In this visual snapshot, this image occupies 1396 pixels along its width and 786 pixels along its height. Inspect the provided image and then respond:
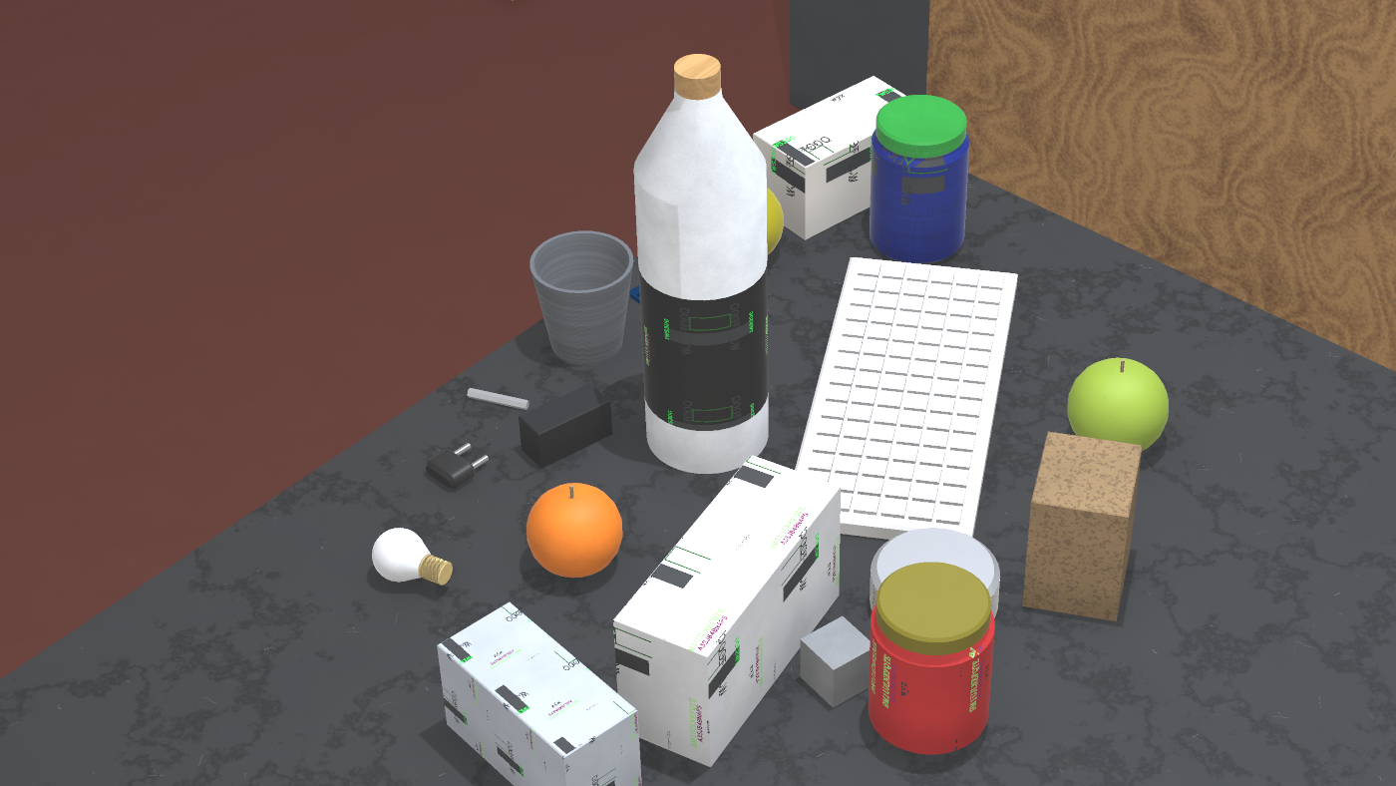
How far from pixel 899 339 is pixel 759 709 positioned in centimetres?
37.2

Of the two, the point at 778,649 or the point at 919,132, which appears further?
the point at 919,132

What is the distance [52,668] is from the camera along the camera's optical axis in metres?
1.66

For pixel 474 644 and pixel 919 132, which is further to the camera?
pixel 919 132

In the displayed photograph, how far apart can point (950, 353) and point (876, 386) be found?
0.220 feet

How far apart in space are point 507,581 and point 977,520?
0.33m

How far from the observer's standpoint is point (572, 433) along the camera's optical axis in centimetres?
179.8

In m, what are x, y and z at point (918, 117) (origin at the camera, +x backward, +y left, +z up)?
(-1.924, -0.168, 0.210)

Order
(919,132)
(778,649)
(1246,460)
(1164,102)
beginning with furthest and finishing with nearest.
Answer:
(1164,102), (919,132), (1246,460), (778,649)

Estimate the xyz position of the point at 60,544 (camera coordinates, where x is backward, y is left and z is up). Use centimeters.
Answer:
(-283.7, 71.6, -17.0)

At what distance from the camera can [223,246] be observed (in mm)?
3264

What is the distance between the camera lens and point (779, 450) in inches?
71.16

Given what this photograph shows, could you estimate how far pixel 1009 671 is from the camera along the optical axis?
5.363 ft

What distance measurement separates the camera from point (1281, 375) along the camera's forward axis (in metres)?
1.86

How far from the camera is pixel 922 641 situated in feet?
4.97

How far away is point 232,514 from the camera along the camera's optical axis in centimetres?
286.9

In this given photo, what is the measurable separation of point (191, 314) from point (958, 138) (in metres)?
1.50
